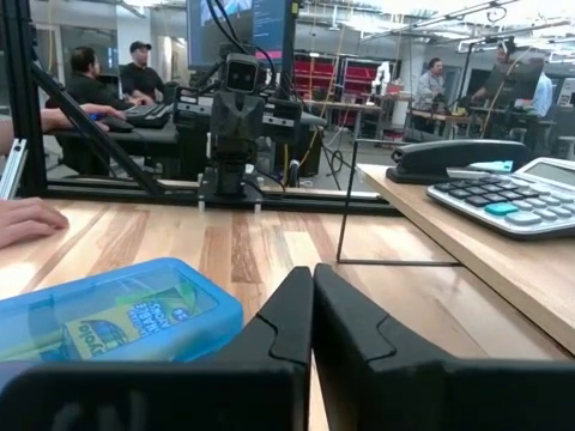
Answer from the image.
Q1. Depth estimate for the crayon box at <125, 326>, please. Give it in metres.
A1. I'd say 0.300 m.

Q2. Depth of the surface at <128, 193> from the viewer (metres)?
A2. 0.731 m or so.

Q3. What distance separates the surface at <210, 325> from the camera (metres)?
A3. Estimated at 0.311 m.

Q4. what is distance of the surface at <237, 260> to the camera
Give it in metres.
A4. That's 0.551 m.

